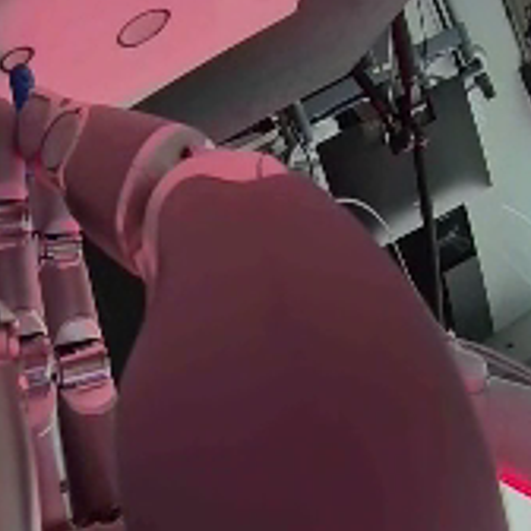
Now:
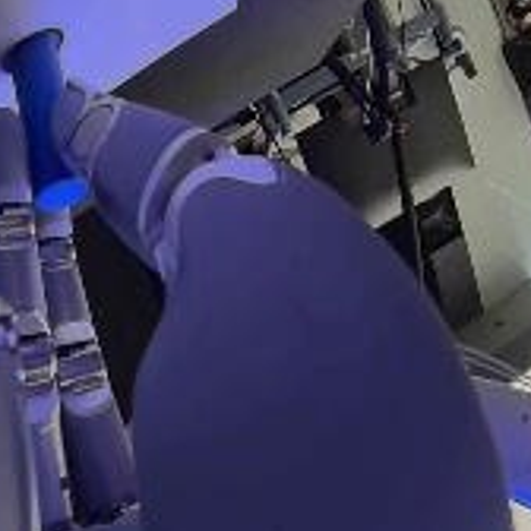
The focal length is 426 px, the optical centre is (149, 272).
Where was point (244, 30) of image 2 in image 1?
[293, 34]
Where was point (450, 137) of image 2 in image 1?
[467, 156]
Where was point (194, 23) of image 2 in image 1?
[259, 23]
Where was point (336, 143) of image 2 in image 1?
[355, 156]
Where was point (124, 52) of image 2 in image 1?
[201, 42]
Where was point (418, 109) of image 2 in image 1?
[438, 125]
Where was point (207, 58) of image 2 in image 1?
[257, 58]
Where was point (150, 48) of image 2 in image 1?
[219, 42]
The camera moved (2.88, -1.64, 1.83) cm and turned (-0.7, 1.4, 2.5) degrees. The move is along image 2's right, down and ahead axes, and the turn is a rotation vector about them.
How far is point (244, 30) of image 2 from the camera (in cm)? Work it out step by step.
Match in image 1: (293, 34)
Lens distortion: too large to triangulate
Depth ~ 27.6 cm
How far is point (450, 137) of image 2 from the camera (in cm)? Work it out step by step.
Match in image 1: (467, 156)
Lens distortion: too large to triangulate
Depth ~ 122.6 cm
